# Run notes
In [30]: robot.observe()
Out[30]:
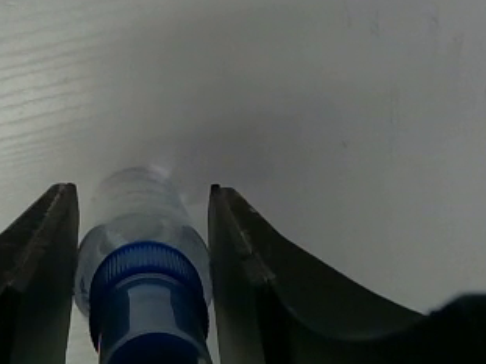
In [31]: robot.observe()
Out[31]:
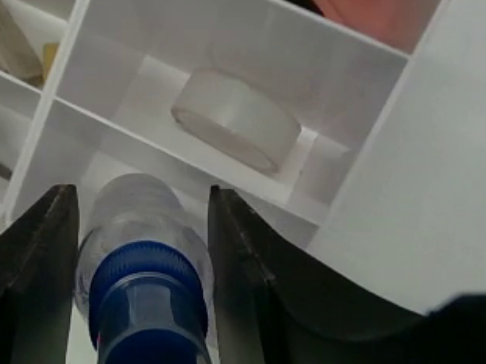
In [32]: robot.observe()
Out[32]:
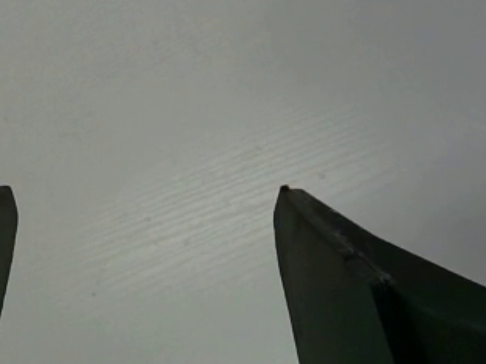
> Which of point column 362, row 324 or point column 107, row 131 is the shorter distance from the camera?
Point column 362, row 324
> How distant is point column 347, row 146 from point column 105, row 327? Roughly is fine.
194 millimetres
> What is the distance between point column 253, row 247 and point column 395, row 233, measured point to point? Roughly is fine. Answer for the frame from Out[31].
193 millimetres
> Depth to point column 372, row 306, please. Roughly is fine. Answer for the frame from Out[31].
81 millimetres
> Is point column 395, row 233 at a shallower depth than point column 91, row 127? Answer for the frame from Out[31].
No
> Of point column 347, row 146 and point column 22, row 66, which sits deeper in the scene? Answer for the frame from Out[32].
Point column 22, row 66
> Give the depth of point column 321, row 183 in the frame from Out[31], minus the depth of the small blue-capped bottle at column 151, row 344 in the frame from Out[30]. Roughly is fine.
132 millimetres
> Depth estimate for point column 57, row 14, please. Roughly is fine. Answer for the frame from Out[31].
284 millimetres
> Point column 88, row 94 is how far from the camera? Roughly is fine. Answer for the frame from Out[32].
413 millimetres
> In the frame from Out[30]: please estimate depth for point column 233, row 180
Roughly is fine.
221 millimetres
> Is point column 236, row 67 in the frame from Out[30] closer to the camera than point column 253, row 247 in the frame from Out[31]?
No
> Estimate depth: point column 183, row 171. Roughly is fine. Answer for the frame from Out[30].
216 millimetres
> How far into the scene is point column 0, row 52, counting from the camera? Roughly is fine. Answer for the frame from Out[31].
260 millimetres
